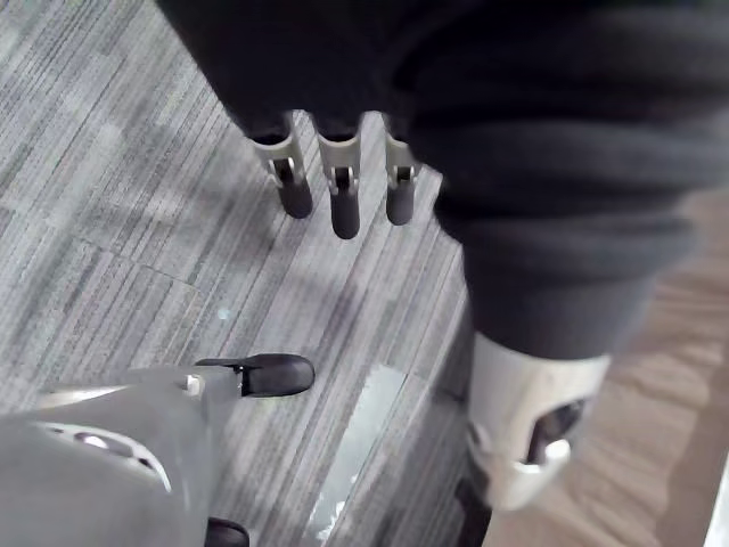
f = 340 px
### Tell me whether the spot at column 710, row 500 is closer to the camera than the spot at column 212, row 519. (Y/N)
Y.

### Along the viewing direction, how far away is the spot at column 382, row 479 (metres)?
0.572 metres or so.

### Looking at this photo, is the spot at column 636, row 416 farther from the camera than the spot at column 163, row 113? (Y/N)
N.

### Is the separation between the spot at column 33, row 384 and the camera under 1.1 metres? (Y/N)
Y.

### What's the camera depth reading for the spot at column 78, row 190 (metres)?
Roughly 0.515 metres.

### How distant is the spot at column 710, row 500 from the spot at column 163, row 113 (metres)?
Straight line: 0.781 metres.

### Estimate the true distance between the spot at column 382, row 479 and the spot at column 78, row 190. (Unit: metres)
I get 0.654 metres.

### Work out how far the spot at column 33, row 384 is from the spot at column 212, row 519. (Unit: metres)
Approximately 0.323 metres.

